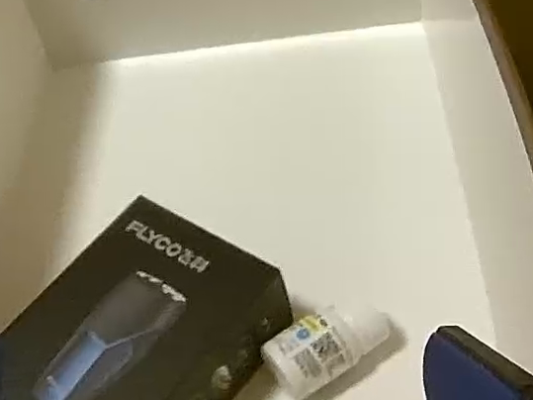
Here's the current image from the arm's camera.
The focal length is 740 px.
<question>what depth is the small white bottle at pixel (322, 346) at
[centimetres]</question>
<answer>27.6 cm</answer>
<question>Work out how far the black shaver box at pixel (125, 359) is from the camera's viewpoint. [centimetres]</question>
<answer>26.9 cm</answer>
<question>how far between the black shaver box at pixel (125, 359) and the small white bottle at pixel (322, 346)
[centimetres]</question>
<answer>7.5 cm</answer>
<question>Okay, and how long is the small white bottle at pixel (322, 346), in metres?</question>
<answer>0.048 m</answer>
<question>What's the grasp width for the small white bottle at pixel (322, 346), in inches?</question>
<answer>1.1 in</answer>
